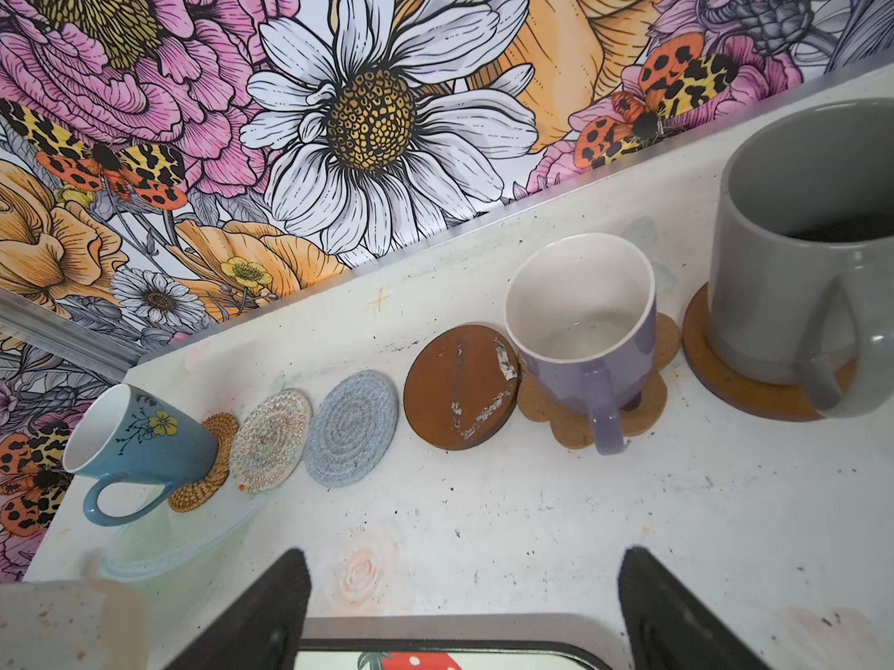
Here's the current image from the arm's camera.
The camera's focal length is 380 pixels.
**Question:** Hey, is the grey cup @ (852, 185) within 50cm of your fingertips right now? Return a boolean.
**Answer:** True

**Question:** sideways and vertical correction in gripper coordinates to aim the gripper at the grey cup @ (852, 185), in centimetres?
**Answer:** Right 19.1cm and up 7.5cm.

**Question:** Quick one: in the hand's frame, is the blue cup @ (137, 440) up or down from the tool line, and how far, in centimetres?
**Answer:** Down 13.6cm.

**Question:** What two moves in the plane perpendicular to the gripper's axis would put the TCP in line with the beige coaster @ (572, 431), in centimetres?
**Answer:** Right 8.2cm and down 8.2cm.

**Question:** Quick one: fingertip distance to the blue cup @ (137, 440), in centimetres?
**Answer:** About 39.7cm.

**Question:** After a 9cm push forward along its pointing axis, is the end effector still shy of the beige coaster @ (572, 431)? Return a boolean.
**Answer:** True

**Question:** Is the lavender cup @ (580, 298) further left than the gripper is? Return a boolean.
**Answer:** False

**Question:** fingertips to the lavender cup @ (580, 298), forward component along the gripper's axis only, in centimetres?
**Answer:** About 19.9cm.

